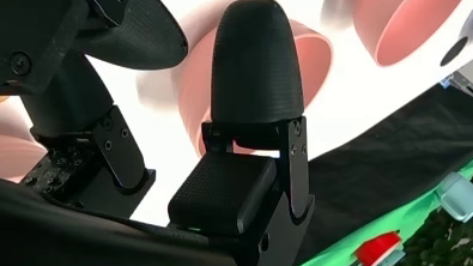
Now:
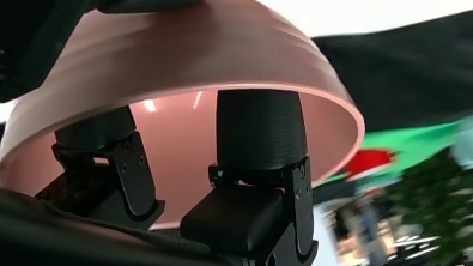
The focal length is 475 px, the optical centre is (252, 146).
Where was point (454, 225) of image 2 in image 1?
out of view
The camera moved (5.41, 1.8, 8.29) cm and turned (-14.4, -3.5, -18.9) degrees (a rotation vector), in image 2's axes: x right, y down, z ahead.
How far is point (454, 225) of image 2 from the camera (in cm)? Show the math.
Same point in image 1: out of view, so can't triangulate
Estimated depth ≈ 392.1 cm
